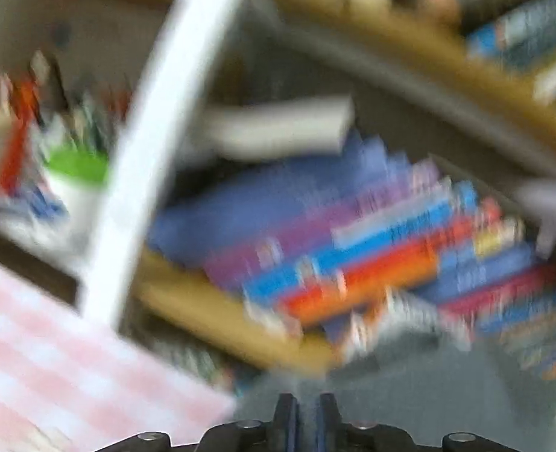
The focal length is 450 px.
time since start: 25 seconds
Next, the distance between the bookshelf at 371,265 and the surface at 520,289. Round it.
Somewhere around 15 cm.

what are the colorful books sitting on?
a wooden shelf

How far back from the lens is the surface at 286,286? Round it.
Approximately 41 cm.

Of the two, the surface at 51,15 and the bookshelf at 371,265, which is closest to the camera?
The bookshelf at 371,265 sits closer.

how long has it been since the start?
25 seconds

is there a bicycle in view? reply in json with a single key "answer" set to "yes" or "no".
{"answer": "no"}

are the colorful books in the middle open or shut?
they look shut.

